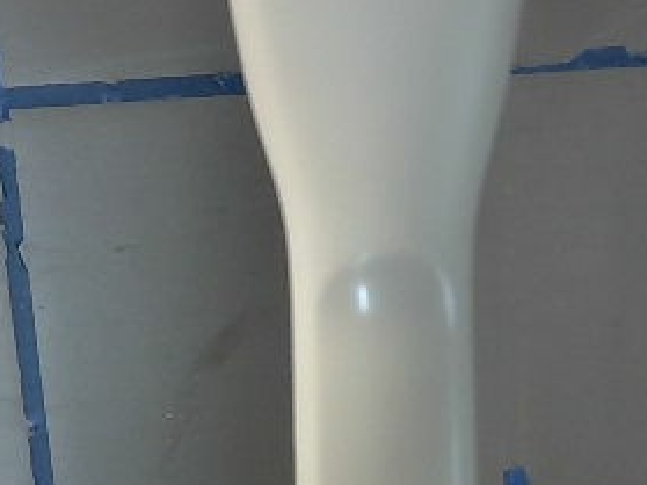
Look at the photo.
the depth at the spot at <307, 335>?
13.4 cm
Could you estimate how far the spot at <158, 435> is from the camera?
53.2 cm
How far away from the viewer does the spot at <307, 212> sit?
13.3 cm
